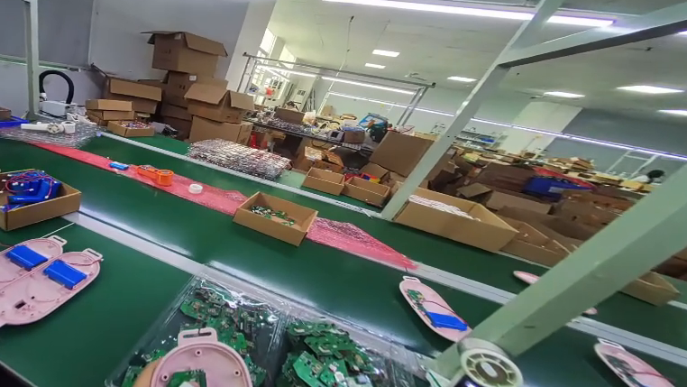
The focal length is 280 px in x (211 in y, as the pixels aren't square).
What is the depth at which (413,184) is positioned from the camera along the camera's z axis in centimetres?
130.8

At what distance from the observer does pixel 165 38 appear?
2.033 metres

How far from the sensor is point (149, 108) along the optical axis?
2414 millimetres

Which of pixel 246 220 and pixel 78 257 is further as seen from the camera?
pixel 246 220

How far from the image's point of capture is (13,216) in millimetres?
391

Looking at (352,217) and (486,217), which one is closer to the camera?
(352,217)

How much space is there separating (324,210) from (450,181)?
3.801 m

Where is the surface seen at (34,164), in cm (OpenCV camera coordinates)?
(-132.5, -14.8, 85.1)

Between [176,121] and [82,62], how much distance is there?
3.787ft

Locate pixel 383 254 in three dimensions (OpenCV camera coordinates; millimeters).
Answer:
(100, 235, 1011)

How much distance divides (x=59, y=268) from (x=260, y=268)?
908mm

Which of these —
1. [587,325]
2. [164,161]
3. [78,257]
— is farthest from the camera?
[164,161]

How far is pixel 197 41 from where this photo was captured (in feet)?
7.551

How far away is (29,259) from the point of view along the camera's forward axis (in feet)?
1.201

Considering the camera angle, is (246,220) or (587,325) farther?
(587,325)

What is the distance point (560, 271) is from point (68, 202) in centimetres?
91.1

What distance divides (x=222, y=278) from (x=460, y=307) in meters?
0.564

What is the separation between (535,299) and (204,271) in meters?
0.525

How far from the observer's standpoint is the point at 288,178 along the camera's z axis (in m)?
1.484

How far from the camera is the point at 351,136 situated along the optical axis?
3.901m

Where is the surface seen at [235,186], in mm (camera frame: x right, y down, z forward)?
(-496, -38, 1330)

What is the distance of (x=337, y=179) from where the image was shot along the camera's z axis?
150.8 centimetres

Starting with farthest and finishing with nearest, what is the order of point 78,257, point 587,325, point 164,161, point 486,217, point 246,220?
1. point 486,217
2. point 164,161
3. point 587,325
4. point 246,220
5. point 78,257
